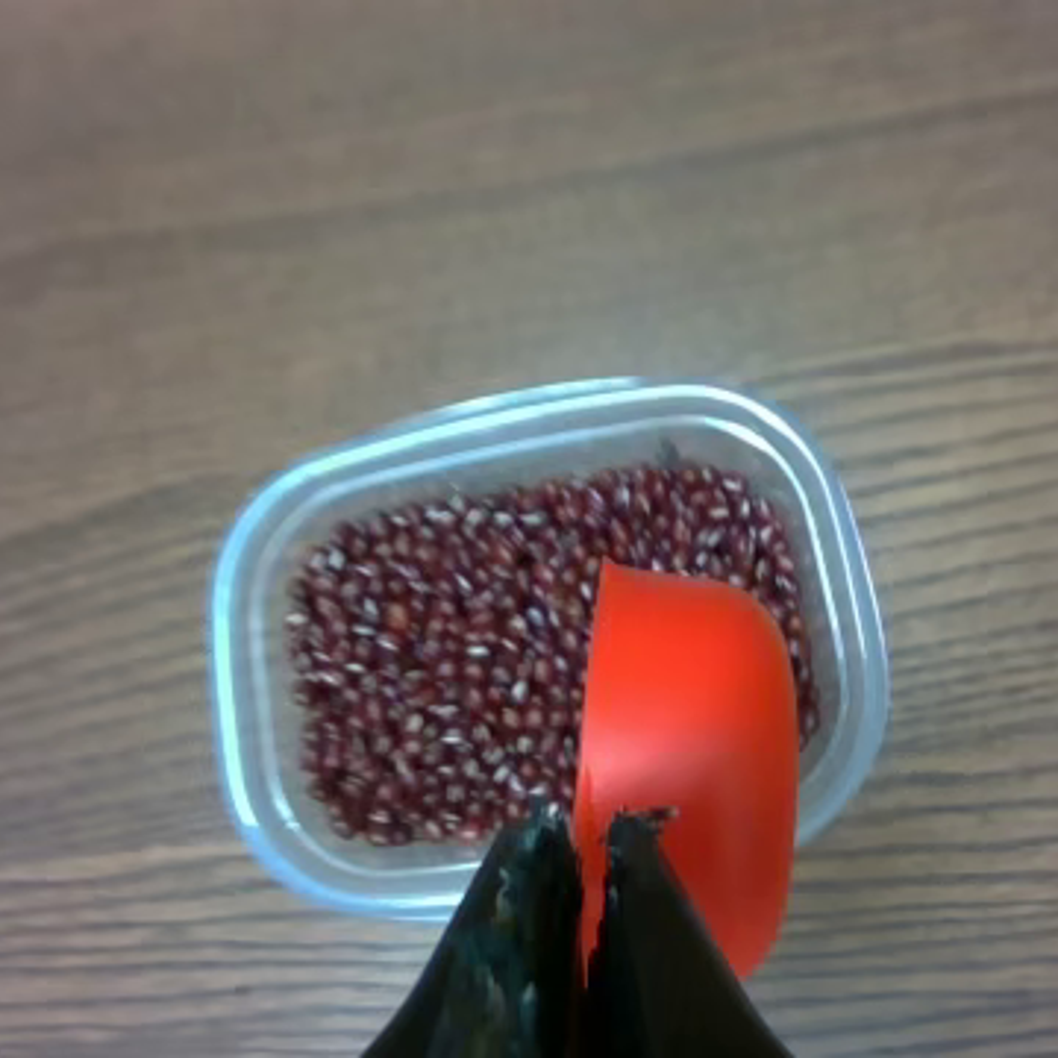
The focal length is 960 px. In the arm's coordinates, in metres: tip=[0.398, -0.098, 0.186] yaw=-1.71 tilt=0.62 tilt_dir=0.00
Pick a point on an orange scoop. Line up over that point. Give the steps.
Orange scoop: at (686, 745)
Where the gripper would land: (669, 763)
Gap right in the picture ~ 0.008 m
Gap up in the picture ~ 0.012 m
Picture right, in the arm's axes = (cos(yaw), sin(yaw)) = (cos(-1.71), sin(-1.71)) = (-0.139, -0.990)
Picture up, in the arm's axes = (-sin(yaw), cos(yaw)) = (0.990, -0.139)
Move = gap right * picture right + gap up * picture up = 0.008 * (-0.139, -0.990) + 0.012 * (0.990, -0.139) = (0.011, -0.010) m
New position = tip + move = (0.398, -0.098) + (0.011, -0.010) = (0.409, -0.108) m
Distance to move = sqrt(0.011**2 + (-0.010)**2) = 0.015 m
Already lined up (within 0.02 m)? 0.015 < 0.02, so yes
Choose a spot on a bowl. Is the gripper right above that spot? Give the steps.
Bowl: at (574, 427)
Where the gripper would land: (669, 763)
Gap right in the picture ~ -0.021 m
Gap up in the picture ~ 0.085 m
Picture right, in the arm's axes = (cos(yaw), sin(yaw)) = (cos(-1.71), sin(-1.71)) = (-0.139, -0.990)
Picture up, in the arm's axes = (-sin(yaw), cos(yaw)) = (0.990, -0.139)
Move = gap right * picture right + gap up * picture up = -0.021 * (-0.139, -0.990) + 0.085 * (0.990, -0.139) = (0.087, 0.009) m
New position = tip + move = (0.398, -0.098) + (0.087, 0.009) = (0.485, -0.089) m
Distance to move = sqrt(0.087**2 + 0.009**2) = 0.087 m
Lined up (within 0.02 m)? 0.087 >= 0.02, so no
